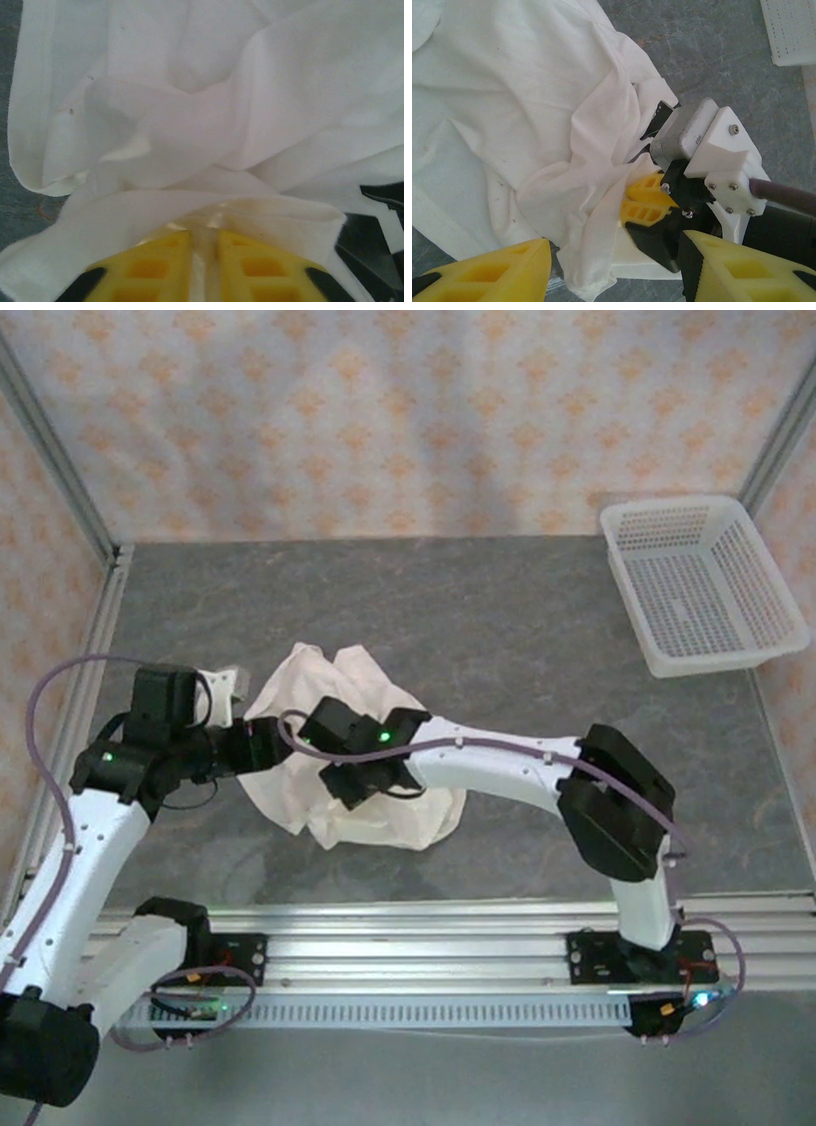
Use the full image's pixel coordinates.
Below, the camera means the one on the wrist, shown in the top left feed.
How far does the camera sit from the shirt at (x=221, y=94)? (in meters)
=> It's roughly 0.101 meters from the lens.
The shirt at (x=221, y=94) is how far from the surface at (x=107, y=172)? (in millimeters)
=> About 54 millimeters apart.
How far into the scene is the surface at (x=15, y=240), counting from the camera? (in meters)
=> That's 0.164 meters.
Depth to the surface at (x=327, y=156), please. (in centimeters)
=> Its depth is about 9.9 centimeters.
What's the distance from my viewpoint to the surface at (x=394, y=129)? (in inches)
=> I'd say 3.7 inches.
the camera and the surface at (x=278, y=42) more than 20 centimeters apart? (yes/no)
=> No.
